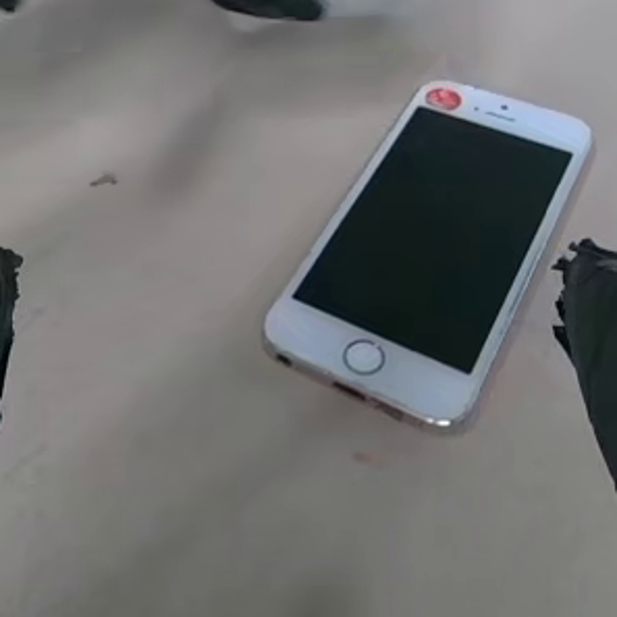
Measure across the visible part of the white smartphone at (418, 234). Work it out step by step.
Actual span ~ 5.3 cm
Edges: (344, 201), (526, 284)
Apparent span = sqrt((526 - 344)**2 + (284 - 201)**2) = 200 px
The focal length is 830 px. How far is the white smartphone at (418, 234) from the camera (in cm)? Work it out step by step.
Distance from the camera = focal length * actual span / apparent span = 830 * 5.3 / 200 = 22.0 cm
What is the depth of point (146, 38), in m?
0.29
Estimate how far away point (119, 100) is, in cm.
27.6
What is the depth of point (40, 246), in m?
0.24
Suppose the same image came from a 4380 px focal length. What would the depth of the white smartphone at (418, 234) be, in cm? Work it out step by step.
Distance from the camera = focal length * actual span / apparent span = 4380 * 5.3 / 200 = 116.1 cm
